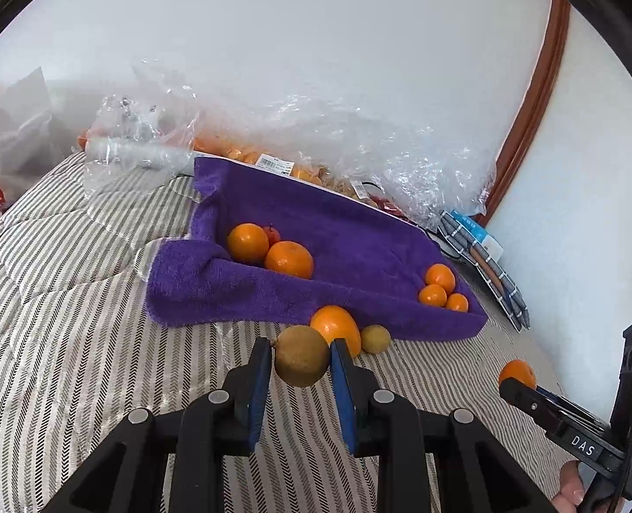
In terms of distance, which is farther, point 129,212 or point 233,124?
point 233,124

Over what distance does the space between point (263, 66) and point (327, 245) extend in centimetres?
35.2

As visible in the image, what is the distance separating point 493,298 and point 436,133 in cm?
35.9

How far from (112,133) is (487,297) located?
2.191 ft

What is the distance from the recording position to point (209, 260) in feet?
0.501

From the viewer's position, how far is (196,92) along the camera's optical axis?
1.220ft

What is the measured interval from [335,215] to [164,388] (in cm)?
31.1

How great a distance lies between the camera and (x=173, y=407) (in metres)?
0.107

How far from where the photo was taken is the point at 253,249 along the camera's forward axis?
0.206m

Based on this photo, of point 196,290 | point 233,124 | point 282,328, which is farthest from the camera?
point 233,124

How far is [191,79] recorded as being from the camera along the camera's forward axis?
0.355 meters

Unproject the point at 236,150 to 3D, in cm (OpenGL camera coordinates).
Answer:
(-12.6, 17.5, -39.8)

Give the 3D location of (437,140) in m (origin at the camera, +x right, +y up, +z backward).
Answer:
(0.234, 0.226, -0.443)

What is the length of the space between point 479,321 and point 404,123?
400 mm

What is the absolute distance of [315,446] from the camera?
0.122 metres

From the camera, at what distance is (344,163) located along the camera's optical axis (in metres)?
0.472

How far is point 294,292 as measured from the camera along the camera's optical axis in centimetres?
17.8

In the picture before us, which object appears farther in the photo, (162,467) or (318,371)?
(318,371)

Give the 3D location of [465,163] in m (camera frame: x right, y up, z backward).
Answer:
(0.283, 0.180, -0.429)

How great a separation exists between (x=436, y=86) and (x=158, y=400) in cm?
70.3

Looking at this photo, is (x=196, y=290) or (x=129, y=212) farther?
(x=129, y=212)

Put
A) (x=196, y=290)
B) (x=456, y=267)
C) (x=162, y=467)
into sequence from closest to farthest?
(x=162, y=467), (x=196, y=290), (x=456, y=267)

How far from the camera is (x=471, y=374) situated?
0.237m
